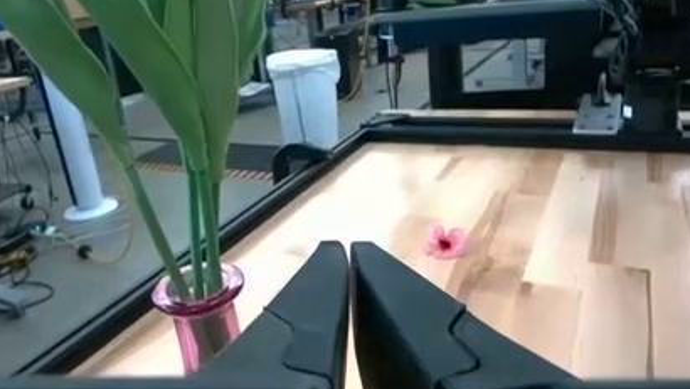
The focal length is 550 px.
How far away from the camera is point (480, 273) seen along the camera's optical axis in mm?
461

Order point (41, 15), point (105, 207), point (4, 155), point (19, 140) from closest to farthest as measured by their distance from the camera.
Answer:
point (41, 15), point (105, 207), point (4, 155), point (19, 140)

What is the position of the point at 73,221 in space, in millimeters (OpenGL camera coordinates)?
(-1464, -145, -2821)

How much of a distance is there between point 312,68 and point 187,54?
3.157 m

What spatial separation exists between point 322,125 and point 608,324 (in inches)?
122.29

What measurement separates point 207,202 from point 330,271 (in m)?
0.123

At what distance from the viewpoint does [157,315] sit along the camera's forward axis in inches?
17.37

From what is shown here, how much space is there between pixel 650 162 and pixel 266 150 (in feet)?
10.051

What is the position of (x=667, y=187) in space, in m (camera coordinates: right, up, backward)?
(0.323, 0.008, -0.575)

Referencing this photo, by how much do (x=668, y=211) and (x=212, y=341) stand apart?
47.9 centimetres

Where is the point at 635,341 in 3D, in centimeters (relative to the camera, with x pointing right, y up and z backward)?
(18.6, -9.4, -37.1)

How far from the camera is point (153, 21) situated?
171mm

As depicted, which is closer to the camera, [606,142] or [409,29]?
[606,142]

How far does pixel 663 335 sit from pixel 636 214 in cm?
18.5

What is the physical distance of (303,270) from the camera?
0.091 meters

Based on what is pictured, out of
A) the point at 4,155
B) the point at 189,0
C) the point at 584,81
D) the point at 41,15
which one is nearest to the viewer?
the point at 41,15

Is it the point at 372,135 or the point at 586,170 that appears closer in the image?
the point at 586,170

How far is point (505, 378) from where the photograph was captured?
0.197ft

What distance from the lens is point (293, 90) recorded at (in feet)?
11.054

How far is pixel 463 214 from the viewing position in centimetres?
56.3

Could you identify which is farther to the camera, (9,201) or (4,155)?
(4,155)

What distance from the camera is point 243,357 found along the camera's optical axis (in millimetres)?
62

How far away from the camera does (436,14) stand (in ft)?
3.518
